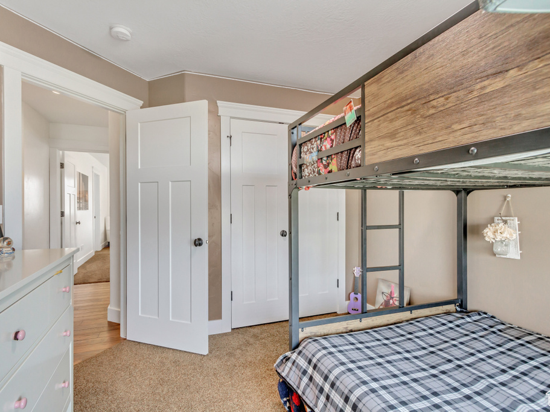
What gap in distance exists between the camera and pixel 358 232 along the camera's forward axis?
3063 millimetres

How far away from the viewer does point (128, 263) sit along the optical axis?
232 centimetres

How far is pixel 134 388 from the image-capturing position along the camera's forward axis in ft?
5.63

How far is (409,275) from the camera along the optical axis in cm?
250

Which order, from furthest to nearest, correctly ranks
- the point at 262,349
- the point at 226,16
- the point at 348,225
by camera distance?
1. the point at 348,225
2. the point at 262,349
3. the point at 226,16

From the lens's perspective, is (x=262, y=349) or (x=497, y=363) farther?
(x=262, y=349)

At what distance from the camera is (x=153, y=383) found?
177 cm

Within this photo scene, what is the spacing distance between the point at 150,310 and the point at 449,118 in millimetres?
2453

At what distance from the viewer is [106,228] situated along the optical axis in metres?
7.92

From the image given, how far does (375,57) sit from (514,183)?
4.75 feet

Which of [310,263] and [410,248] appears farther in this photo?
[310,263]

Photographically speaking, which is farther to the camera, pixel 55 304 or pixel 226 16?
pixel 226 16

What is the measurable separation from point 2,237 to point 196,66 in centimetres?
190

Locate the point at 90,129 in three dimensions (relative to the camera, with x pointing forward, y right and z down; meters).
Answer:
(3.88, -2.73, -1.12)

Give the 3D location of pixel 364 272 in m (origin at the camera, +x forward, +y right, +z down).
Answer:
(1.79, 0.58, 0.43)

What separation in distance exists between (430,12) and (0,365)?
8.57ft

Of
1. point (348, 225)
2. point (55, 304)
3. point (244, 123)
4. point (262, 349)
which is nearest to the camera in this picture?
point (55, 304)

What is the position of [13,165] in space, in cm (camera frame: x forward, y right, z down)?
(157, -159, -25)

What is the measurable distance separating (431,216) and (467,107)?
186 centimetres

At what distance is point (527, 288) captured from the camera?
1710 mm

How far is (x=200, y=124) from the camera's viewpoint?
218 cm

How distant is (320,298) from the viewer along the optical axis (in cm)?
300

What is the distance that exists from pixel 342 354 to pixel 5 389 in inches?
50.1
